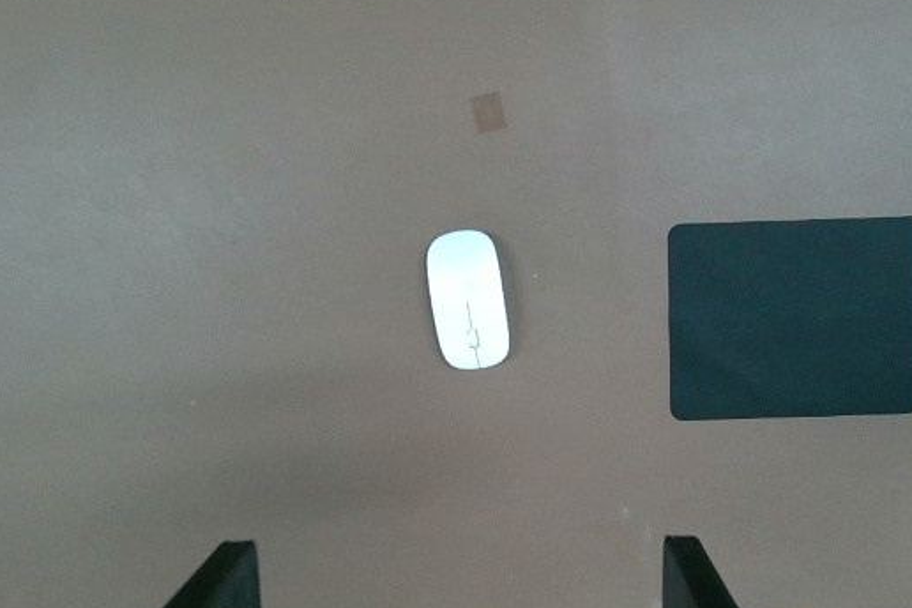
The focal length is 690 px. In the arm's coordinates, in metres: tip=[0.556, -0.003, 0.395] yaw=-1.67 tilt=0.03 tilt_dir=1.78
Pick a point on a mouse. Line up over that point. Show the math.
Mouse: at (463, 274)
Where the gripper would land: (511, 319)
Error right in the image ≈ -0.038 m
Error up in the image ≈ 0.038 m
Image right, in the arm's axes = (cos(yaw), sin(yaw)) = (cos(-1.67), sin(-1.67)) = (-0.099, -0.995)
Image up, in the arm's axes = (-sin(yaw), cos(yaw)) = (0.995, -0.099)
Move = error right × image right + error up × image up = -0.038 × (-0.099, -0.995) + 0.038 × (0.995, -0.099) = (0.042, 0.034) m
Target = tip + move = (0.556, -0.003) + (0.042, 0.034) = (0.598, 0.031) m
Distance to move = √(0.042² + 0.034²) = 0.054 m
Lined up to begin with (within 0.02 m)? 0.054 ≥ 0.02, so no
